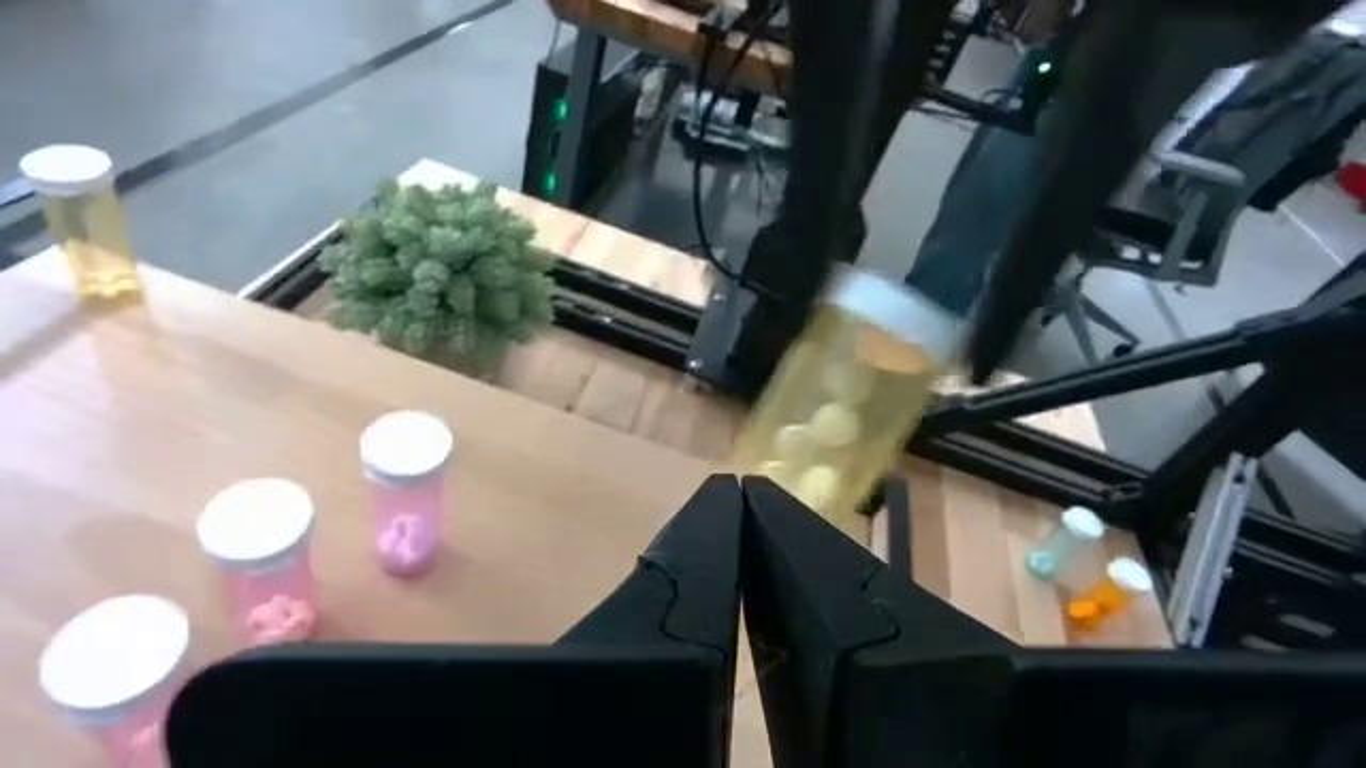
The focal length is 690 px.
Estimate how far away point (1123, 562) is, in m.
0.49
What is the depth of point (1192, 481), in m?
0.56
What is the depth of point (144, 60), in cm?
223.3
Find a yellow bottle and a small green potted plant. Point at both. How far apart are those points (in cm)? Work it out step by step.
Yellow bottle: at (69, 169), depth ≈ 26.5 cm
Small green potted plant: at (434, 263), depth ≈ 41.0 cm
Gap across the image ≈ 8.9 cm
Depth gap = 41.0 - 26.5 = 14.5 cm
Total distance = sqrt(gap across the image^2 + depth gap^2) = sqrt(8.9^2 + 14.5^2) = 17.0 cm
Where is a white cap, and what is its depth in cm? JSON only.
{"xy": [116, 649], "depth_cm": 15.3}
